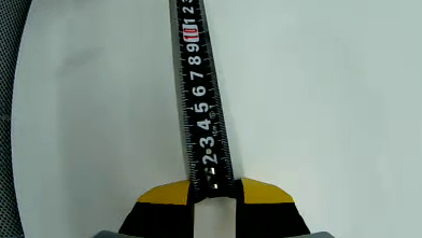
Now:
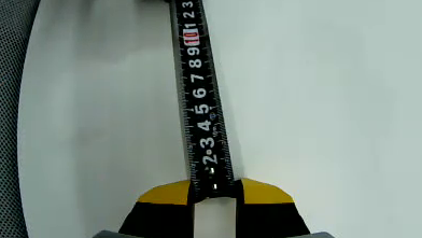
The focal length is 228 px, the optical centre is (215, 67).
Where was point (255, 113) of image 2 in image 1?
[239, 31]
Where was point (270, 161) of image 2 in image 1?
[254, 72]
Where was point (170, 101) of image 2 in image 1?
[164, 24]
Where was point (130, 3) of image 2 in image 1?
out of view
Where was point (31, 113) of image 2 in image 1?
[32, 51]
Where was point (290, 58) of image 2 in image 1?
out of view
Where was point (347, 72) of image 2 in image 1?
[321, 6]
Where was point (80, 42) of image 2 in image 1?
out of view
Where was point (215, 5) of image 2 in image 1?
out of view
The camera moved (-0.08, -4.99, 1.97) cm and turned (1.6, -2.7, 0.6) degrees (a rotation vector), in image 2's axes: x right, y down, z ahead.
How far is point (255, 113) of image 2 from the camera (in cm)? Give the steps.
In image 1: (239, 31)
Lens distortion: small
With the camera's turn undone = (239, 31) rotated by (-1.6, 2.7, -0.6) degrees = (249, 37)
Parallax in y = 37 − 113 = -76 px
Pixels from centre = 37 − 67 = -30 px
Depth = (focal length × move down − pixels from centre × move ahead) ÷ parallax = (228 × (-4.99) − (-30) × 1.97) ÷ (-76) = (-1137.72 − (-59.1)) ÷ (-76) = -1078.62 ÷ (-76) = 14.2 cm
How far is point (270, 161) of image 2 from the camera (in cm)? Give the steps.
In image 1: (254, 72)
Lens distortion: too large to triangulate
Depth ≈ 12.8 cm
